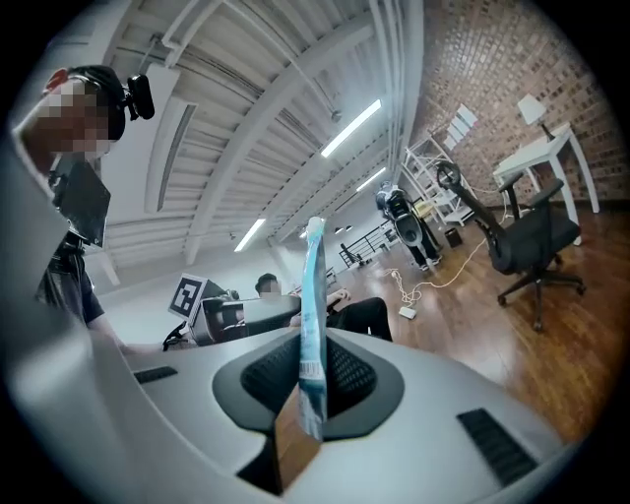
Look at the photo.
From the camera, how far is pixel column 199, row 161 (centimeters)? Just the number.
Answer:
144
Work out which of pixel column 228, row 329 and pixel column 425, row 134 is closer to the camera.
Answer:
pixel column 228, row 329
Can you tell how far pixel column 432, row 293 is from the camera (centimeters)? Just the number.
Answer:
133
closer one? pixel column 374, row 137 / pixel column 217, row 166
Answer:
pixel column 217, row 166
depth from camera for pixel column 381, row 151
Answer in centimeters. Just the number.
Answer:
336
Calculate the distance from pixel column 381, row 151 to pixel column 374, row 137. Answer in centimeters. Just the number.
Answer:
43
